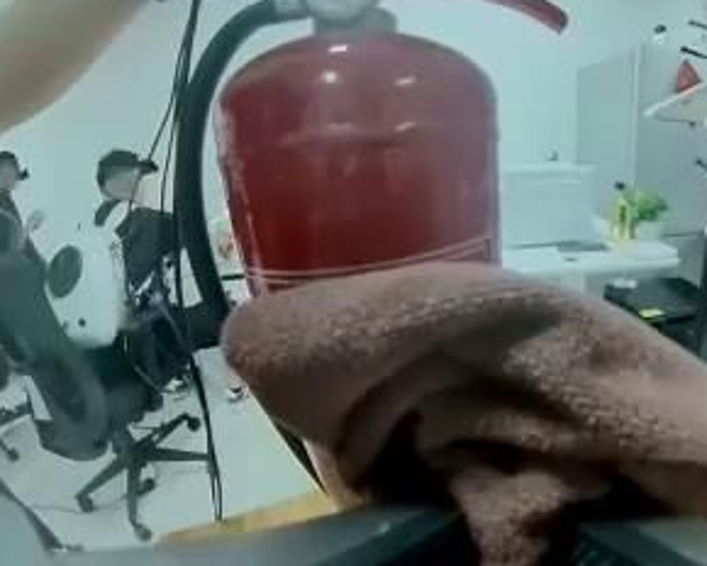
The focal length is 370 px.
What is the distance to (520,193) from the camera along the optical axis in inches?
41.42

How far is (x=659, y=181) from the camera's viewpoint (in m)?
1.19

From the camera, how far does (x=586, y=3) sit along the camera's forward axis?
146.7 cm

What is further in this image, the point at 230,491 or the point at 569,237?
the point at 230,491

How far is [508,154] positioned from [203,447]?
2.16m

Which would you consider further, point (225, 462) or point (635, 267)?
point (225, 462)

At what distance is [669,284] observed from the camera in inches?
47.33

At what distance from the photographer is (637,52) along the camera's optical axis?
3.408 feet

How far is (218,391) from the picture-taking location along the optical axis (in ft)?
7.17

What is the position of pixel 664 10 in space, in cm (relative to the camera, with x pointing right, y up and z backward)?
(157.4, 165.5, -130.6)

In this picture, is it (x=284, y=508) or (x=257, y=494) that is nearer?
(x=284, y=508)

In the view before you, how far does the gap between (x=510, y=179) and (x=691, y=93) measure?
594 mm

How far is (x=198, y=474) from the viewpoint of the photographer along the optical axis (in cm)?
158.2

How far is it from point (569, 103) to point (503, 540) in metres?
2.24

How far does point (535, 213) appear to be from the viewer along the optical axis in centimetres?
106.3

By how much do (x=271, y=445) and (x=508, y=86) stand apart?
7.084 ft

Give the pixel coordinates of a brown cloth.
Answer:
(496, 381)

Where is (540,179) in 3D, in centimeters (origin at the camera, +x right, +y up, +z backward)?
(55.4, 33.6, -102.0)
